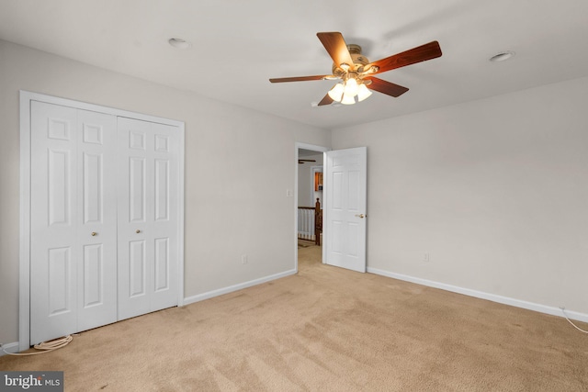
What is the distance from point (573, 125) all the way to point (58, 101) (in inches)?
202

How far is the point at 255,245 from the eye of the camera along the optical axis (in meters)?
4.12

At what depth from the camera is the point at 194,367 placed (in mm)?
2158

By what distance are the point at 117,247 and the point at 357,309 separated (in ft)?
8.76

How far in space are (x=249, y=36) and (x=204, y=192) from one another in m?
1.96

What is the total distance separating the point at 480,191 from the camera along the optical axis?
3.63m

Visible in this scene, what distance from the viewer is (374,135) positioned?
15.4 feet

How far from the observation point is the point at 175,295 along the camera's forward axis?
130 inches

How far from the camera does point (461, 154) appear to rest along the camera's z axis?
12.4 feet

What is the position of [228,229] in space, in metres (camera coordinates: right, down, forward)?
(-0.88, 0.44, 3.79)

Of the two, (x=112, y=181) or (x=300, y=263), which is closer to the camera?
(x=112, y=181)

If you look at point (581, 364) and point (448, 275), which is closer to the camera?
point (581, 364)

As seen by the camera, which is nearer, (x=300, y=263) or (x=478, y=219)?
(x=478, y=219)

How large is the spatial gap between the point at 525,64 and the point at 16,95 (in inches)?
178

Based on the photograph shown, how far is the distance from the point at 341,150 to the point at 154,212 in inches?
127

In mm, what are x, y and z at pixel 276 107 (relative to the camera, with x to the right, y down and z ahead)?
(-251, -1235, 3963)

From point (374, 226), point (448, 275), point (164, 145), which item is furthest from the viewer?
point (374, 226)

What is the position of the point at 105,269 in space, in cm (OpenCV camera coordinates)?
(-187, 73, 280)

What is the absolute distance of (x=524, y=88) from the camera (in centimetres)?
327

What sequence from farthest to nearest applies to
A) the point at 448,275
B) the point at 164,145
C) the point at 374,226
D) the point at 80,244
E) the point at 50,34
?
the point at 374,226 → the point at 448,275 → the point at 164,145 → the point at 80,244 → the point at 50,34

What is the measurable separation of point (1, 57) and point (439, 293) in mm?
5167

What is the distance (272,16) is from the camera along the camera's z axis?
6.43 feet

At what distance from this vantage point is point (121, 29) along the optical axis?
2139 mm
